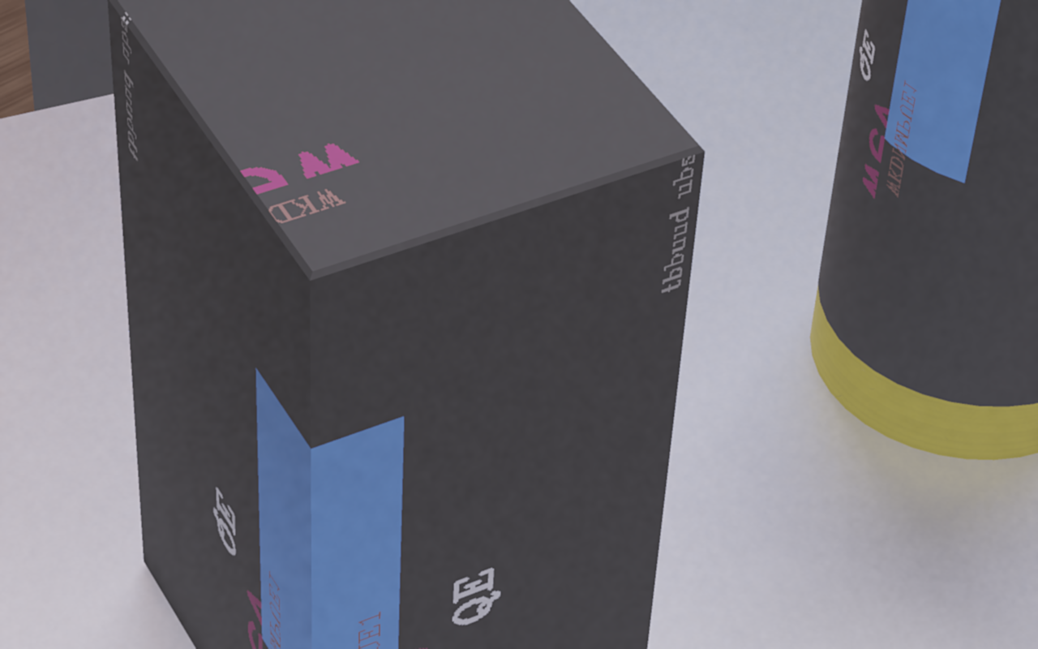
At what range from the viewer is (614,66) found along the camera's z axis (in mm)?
449

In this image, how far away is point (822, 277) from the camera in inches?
23.00

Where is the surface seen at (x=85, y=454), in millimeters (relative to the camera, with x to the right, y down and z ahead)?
(-84, 25, 568)

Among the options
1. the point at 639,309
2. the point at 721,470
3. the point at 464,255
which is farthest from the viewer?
the point at 721,470

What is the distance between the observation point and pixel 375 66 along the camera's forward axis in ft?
1.465

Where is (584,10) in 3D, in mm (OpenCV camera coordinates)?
(15, -73, 679)

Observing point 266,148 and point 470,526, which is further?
point 470,526

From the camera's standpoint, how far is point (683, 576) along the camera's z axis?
0.552 metres

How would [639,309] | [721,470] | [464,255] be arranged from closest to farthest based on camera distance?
1. [464,255]
2. [639,309]
3. [721,470]

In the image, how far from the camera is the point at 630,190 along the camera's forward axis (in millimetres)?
434

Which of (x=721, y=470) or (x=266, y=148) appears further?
(x=721, y=470)

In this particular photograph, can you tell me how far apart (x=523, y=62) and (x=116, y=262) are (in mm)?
183

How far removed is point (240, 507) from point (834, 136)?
0.219 metres

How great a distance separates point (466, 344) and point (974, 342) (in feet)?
0.499

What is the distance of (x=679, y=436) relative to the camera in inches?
22.79

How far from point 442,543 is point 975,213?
0.131 meters

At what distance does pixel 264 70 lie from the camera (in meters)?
0.445

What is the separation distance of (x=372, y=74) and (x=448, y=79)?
0.038ft

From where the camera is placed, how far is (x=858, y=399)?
22.91 inches

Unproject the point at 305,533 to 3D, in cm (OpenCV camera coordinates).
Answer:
(-3.3, 3.2, 45.1)

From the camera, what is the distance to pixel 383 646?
1.560 feet

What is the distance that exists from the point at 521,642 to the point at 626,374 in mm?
59

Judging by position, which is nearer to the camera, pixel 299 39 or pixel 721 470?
pixel 299 39
